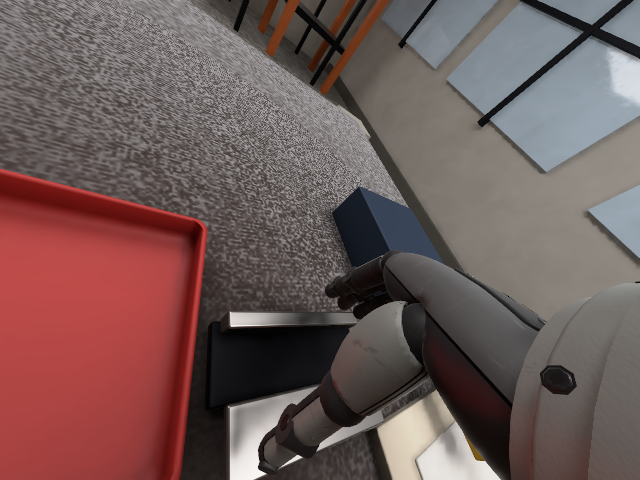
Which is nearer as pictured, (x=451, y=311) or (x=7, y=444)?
(x=451, y=311)

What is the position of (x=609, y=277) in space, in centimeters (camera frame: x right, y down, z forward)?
(247.1, 32.0, 198.3)

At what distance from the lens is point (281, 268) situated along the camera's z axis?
22.9 cm

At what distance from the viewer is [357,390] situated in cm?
7.3

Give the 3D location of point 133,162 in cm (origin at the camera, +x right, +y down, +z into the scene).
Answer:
(-15.6, -6.5, 19.4)

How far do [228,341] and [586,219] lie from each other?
319.2cm

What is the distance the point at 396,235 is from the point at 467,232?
306.9 centimetres

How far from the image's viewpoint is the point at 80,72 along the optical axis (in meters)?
0.211

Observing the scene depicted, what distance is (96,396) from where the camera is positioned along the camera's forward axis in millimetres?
110

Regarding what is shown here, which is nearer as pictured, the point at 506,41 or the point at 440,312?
the point at 440,312

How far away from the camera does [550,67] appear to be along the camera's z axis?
2.412 metres

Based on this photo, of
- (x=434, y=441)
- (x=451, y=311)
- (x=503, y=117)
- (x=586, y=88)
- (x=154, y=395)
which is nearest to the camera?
(x=451, y=311)

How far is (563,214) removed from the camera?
2241 mm

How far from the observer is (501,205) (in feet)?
8.602

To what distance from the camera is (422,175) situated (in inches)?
133.21

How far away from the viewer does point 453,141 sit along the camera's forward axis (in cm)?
311.5

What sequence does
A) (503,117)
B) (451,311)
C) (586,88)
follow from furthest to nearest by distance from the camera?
(503,117) → (586,88) → (451,311)

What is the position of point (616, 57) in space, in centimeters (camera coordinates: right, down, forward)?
(266.9, -164.3, 209.1)

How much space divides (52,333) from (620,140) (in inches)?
137.41

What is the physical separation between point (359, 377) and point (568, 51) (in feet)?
12.596

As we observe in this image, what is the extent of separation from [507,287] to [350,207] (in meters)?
2.978

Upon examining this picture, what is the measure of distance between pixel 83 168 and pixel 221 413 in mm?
193

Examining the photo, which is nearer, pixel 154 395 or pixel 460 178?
pixel 154 395
